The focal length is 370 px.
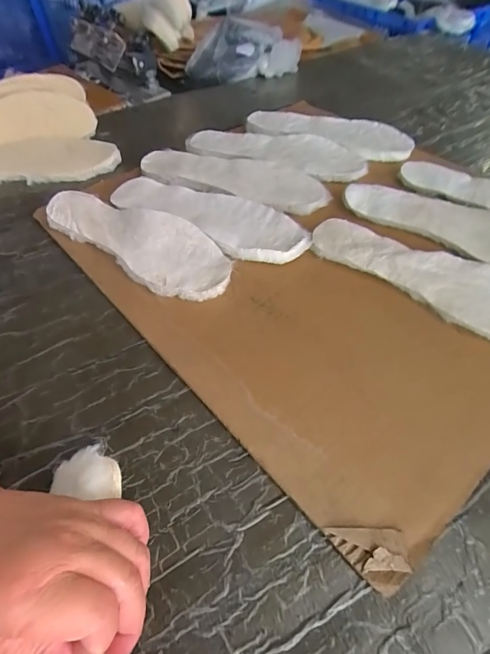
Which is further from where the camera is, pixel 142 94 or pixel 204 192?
pixel 142 94

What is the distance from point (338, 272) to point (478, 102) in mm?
567

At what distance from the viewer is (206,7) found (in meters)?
1.196

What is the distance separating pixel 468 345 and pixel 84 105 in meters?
0.696

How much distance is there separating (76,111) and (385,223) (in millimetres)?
554

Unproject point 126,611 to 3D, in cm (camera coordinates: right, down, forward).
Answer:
(-6.3, 15.1, 19.9)

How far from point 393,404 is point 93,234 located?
0.397 metres

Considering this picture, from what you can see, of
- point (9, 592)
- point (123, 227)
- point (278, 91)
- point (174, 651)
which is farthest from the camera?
point (278, 91)

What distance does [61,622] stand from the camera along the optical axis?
0.563ft

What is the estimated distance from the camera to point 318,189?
1.674 ft

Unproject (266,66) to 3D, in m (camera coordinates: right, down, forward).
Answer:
(0.046, -0.554, 0.796)

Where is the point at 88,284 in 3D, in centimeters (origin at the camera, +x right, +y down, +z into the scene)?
(-18.7, -5.1, 45.0)

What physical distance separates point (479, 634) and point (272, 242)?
38.2cm

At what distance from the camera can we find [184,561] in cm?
27.1

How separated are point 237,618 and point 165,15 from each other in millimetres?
919

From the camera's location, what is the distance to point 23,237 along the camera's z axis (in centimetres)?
49.8

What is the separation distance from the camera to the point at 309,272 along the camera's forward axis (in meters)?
0.443

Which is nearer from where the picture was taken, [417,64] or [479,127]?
[479,127]

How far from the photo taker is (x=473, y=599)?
0.253 metres

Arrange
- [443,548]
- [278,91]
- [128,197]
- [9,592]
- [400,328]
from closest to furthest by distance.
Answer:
[9,592]
[443,548]
[400,328]
[128,197]
[278,91]

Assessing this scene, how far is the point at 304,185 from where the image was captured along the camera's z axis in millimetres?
520

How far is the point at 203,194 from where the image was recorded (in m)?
0.519

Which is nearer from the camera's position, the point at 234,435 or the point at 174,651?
the point at 174,651
